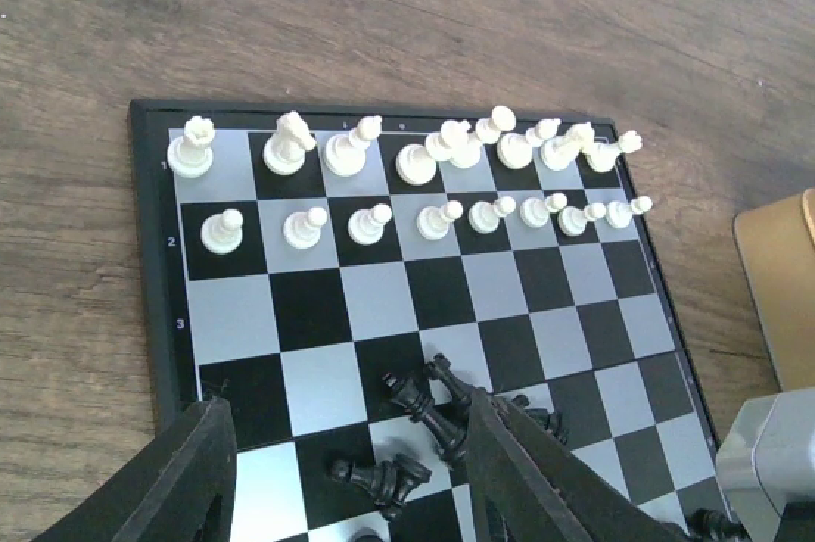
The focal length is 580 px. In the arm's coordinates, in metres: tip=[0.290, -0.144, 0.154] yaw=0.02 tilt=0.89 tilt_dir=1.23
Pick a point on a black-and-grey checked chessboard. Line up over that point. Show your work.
Black-and-grey checked chessboard: at (279, 329)
Spot straight below the gripper: (199, 445)
Offset right in the image ≈ 0.024 m
Offset up in the image ≈ 0.044 m
Image right, in the arm's axes = (cos(yaw), sin(yaw)) = (cos(0.02), sin(0.02)) = (1.000, 0.020)
Image up, in the arm's axes = (-sin(yaw), cos(yaw)) = (-0.020, 1.000)
Move = offset right × image right + offset up × image up = 0.024 × (1.000, 0.020) + 0.044 × (-0.020, 1.000) = (0.023, 0.044) m
New position = tip + move = (0.290, -0.144) + (0.023, 0.044) = (0.313, -0.100) m
Distance to move = √(0.023² + 0.044²) = 0.050 m
Lined up already (within 0.02 m)? 0.050 ≥ 0.02, so no
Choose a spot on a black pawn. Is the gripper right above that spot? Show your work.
Black pawn: at (410, 398)
Spot straight below the gripper: (199, 445)
Offset right in the image ≈ 0.076 m
Offset up in the image ≈ 0.017 m
Image right, in the arm's axes = (cos(yaw), sin(yaw)) = (cos(0.02), sin(0.02)) = (1.000, 0.020)
Image up, in the arm's axes = (-sin(yaw), cos(yaw)) = (-0.020, 1.000)
Move = offset right × image right + offset up × image up = 0.076 × (1.000, 0.020) + 0.017 × (-0.020, 1.000) = (0.076, 0.019) m
New position = tip + move = (0.290, -0.144) + (0.076, 0.019) = (0.366, -0.125) m
Distance to move = √(0.076² + 0.019²) = 0.078 m
Lined up (within 0.02 m)? 0.078 ≥ 0.02, so no
